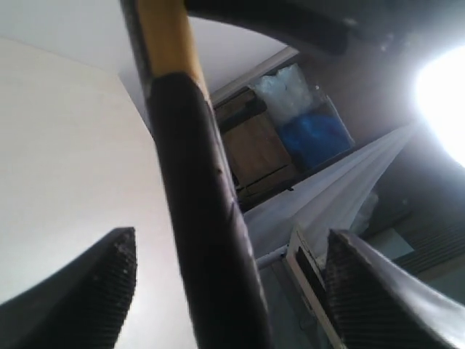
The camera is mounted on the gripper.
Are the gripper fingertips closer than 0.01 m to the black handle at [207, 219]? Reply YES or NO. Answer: NO.
